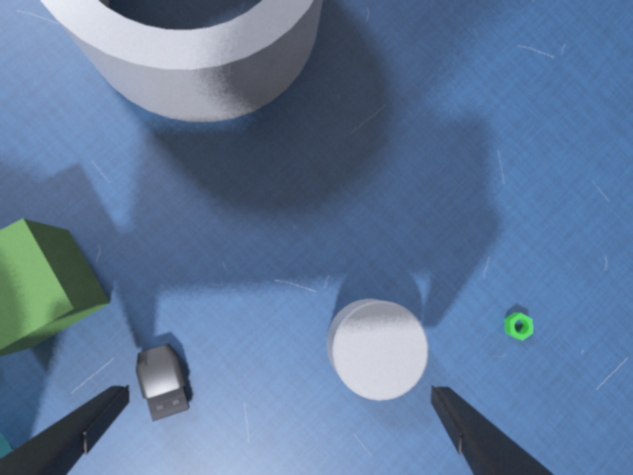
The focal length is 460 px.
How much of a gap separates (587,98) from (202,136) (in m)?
0.17

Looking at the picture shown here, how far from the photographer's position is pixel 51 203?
0.18 m

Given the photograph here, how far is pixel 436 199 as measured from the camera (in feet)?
0.65

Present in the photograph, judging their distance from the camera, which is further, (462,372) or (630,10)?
(630,10)

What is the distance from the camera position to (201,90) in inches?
6.31

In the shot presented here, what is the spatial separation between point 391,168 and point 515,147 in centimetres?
5.8

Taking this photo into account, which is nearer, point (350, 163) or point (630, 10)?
point (350, 163)

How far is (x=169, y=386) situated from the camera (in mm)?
174

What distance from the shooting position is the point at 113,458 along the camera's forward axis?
0.577ft

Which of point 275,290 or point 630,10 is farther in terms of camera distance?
point 630,10

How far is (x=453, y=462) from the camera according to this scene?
0.619 ft

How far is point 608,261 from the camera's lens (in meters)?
0.20

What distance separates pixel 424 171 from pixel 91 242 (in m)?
0.14

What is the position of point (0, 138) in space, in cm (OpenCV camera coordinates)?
(-12.7, -4.0, 18.3)

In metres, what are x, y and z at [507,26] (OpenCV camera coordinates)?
(0.088, -0.097, 0.209)

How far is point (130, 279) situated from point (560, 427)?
0.19 m

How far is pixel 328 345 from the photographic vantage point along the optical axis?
18.0 centimetres
